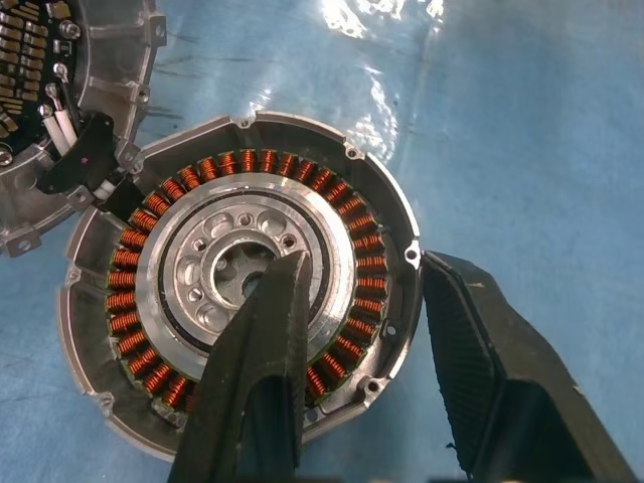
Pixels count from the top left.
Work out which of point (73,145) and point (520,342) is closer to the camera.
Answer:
point (520,342)
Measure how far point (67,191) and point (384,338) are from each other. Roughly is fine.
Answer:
92 mm
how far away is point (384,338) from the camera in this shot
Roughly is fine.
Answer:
99 mm
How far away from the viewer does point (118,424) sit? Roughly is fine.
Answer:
96 mm
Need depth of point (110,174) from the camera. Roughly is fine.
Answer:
108 mm
